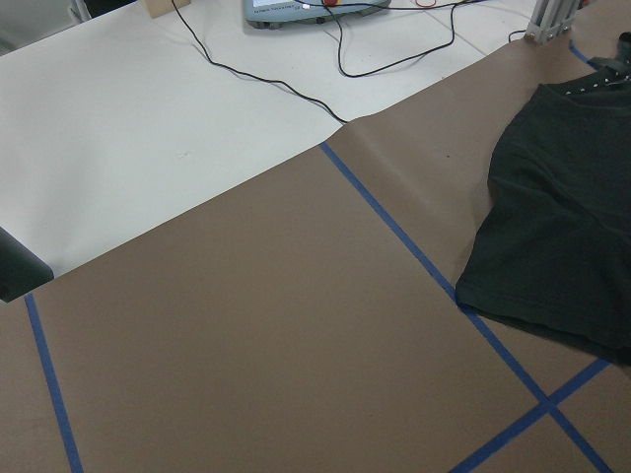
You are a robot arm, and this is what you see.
(1) depth of point <16, 227>
Use m. Just the number.
Solution: 0.712
(2) At what distance from the camera does point <566, 401> appear? Use m. Just the number.
Solution: 0.425
(3) How far off is point <90, 196> from whoever took this picture? Use m. Just the number.
Solution: 0.733
